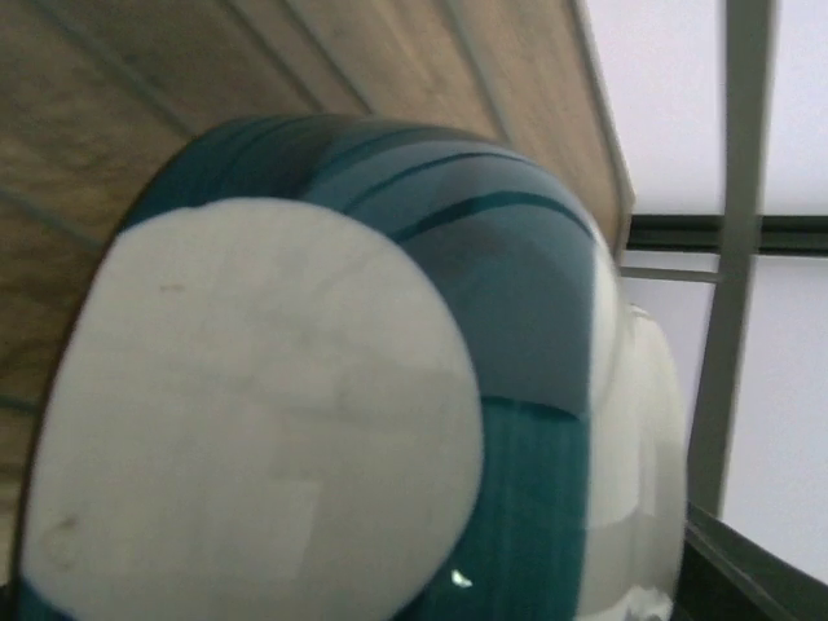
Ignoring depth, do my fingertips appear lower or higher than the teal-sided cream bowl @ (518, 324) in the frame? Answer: lower
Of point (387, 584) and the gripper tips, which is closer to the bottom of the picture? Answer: point (387, 584)
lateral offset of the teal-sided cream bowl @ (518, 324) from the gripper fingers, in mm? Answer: 13 right
